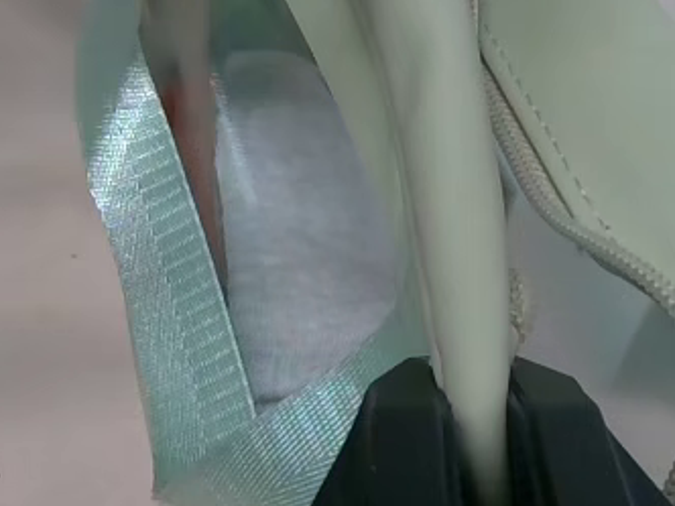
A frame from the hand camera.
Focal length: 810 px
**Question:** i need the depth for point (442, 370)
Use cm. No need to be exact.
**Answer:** It's about 8 centimeters away.

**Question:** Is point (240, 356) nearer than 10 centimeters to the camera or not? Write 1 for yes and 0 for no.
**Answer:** 0

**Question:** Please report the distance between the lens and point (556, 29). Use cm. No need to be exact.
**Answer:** Close to 12 centimeters.

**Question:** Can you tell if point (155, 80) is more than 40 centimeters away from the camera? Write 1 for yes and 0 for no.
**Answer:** 0

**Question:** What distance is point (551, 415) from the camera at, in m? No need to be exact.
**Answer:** Close to 0.07 meters.

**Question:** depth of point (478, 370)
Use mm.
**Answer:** 80 millimeters or so.

